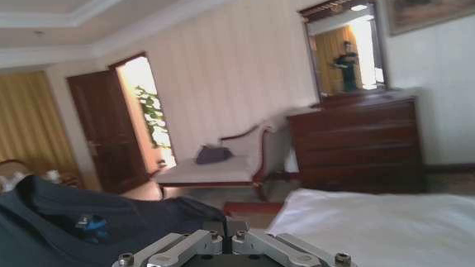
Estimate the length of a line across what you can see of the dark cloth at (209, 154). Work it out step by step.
Physical size ≈ 45.1 cm
Edge pixels: (197, 154), (232, 154)
Size in the image = 232 − 197 = 35 px
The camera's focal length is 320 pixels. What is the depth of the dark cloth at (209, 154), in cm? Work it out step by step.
Depth = focal length × physical size ÷ size in the image = 320 × 45.1 ÷ 35 = 412.3 cm
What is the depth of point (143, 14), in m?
4.17
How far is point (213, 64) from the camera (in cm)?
410.7
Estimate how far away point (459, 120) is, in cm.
286.9
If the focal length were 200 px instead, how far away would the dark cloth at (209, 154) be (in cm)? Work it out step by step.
Depth = focal length × physical size ÷ size in the image = 200 × 45.1 ÷ 35 = 257.7 cm
